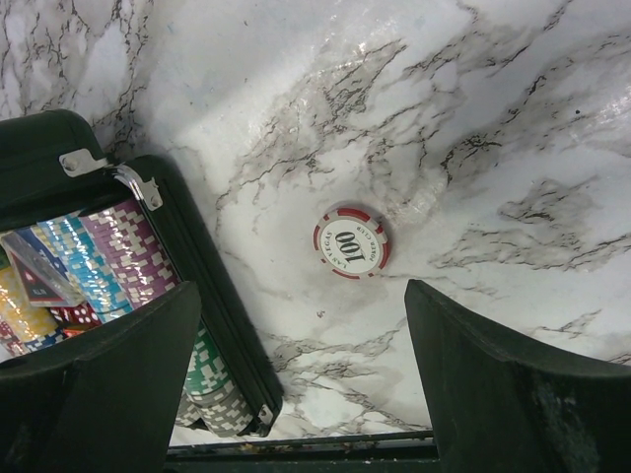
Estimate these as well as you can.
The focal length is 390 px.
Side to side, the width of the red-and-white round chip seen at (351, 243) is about 0.039 m.
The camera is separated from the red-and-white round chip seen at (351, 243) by 0.197 m.
